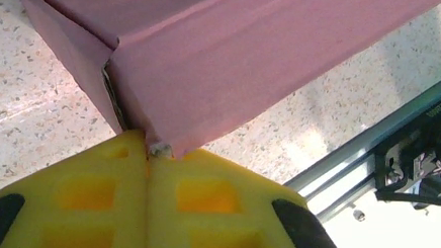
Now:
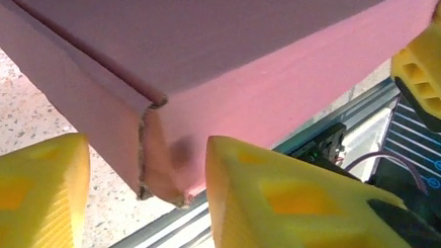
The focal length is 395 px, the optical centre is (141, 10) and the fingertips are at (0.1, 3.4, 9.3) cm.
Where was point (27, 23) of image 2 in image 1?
[39, 7]
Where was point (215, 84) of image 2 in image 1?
[183, 17]
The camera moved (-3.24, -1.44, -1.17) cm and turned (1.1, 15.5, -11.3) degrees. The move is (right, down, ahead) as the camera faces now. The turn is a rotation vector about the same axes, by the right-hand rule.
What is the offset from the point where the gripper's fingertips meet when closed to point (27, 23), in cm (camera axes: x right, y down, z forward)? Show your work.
In image 1: (39, 7)
Lens distortion: small
Corrected for the turn = (39, 7) rotated by (-1.1, -15.5, 11.3) degrees = (-84, -19)
Parallax in x = -84 − 27 = -111 px
Pixels from centre = -84 − 141 = -225 px
Depth = (focal length × move right − pixels from centre × move ahead) ÷ parallax = (395 × (-3.24) − (-225) × (-1.17)) ÷ (-111) = (-1279.8 − 263.25) ÷ (-111) = -1543.05 ÷ (-111) = 13.9 cm
Right of the camera = (x − centre x) × depth ÷ focal length = (27 − 141) × 13.9 ÷ 395 = -4.0 cm
Down from the camera = (y − centre y) × depth ÷ focal length = (23 − 10) × 13.9 ÷ 395 = 0.5 cm
Offset = (right, down, depth) − fingertips = (-4.0, 0.5, 13.9) − (0.1, 3.4, 9.3) = (-4.1, -2.9, 4.6) cm
Would the fingertips close on that exact spot? no
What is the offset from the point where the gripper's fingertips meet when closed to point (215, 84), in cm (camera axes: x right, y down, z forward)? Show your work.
In image 1: (183, 17)
Lens distortion: small
Corrected for the turn = (183, 17) rotated by (-1.1, -15.5, 11.3) degrees = (73, 22)
Parallax in x = 73 − 215 = -142 px
Pixels from centre = 73 − 141 = -68 px
Depth = (focal length × move right − pixels from centre × move ahead) ÷ parallax = (395 × (-3.24) − (-68) × (-1.17)) ÷ (-142) = (-1279.8 − 79.56) ÷ (-142) = -1359.36 ÷ (-142) = 9.6 cm
Right of the camera = (x − centre x) × depth ÷ focal length = (215 − 141) × 9.6 ÷ 395 = 1.8 cm
Down from the camera = (y − centre y) × depth ÷ focal length = (84 − 10) × 9.6 ÷ 395 = 1.8 cm
Offset = (right, down, depth) − fingertips = (1.8, 1.8, 9.6) − (0.1, 3.4, 9.3) = (1.7, -1.6, 0.3) cm
Would the fingertips close on that exact spot? maybe
